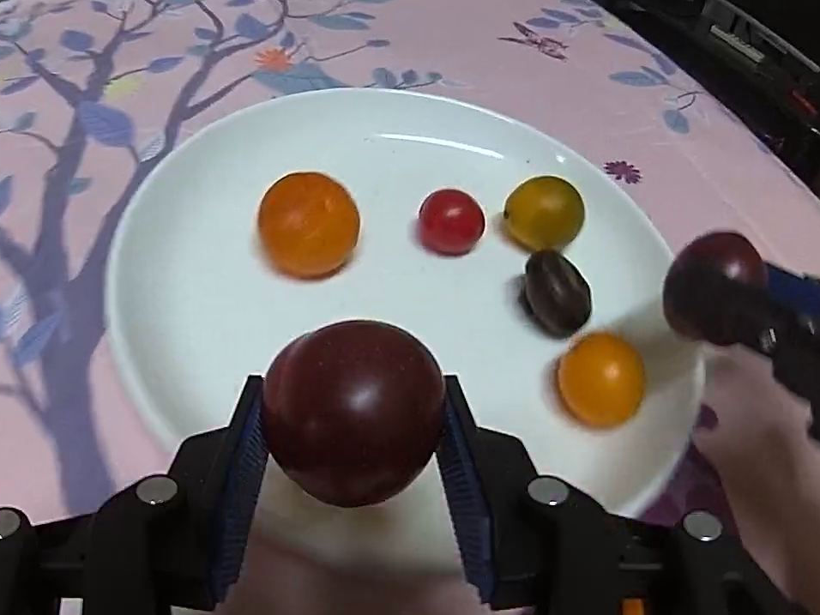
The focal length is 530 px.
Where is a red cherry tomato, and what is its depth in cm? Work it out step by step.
Position in the image: (450, 221)
Edge pixels: (417, 223), (485, 223)
Apparent span = 485 − 417 = 68 px
Real span ≈ 3.2 cm
Distance from the camera = focal length × real span / apparent span = 530 × 3.2 / 68 = 24.9 cm
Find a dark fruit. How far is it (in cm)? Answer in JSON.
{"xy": [557, 290], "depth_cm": 20.7}
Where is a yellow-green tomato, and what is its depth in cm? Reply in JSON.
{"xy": [545, 213], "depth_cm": 23.6}
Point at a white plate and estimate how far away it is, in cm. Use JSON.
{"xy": [153, 247], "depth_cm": 20.7}
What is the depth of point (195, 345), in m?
0.194
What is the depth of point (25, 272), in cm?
21.4
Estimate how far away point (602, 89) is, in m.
0.395
